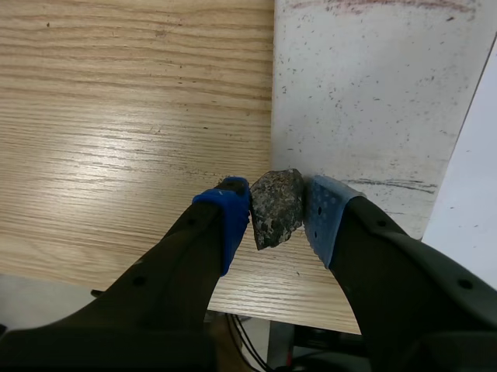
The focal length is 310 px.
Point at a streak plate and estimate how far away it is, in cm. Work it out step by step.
Pixel: (364, 92)
Edges: (273, 113), (463, 118)
Size in the image = sqrt((463 - 273)^2 + (118 - 113)^2) = 190 px
Real size: about 5.9 cm
Depth = focal length * real size / size in the image = 310 * 5.9 / 190 = 9.6 cm
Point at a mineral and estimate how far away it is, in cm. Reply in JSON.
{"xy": [272, 204], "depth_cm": 12.5}
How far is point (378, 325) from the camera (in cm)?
9.7
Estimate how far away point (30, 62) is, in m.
0.122
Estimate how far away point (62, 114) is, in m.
0.131
